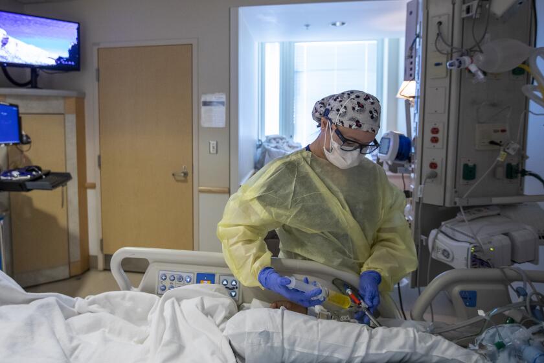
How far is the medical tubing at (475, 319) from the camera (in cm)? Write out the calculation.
Edges: (434, 332), (524, 302)
Actual size ≈ 26.0 cm
Size in pixels = sqrt((524 - 434)^2 + (332 - 302)^2) = 95 px
Focal length ≈ 420 px
Depth = focal length * actual size / size in pixels = 420 * 26.0 / 95 = 114.9 cm
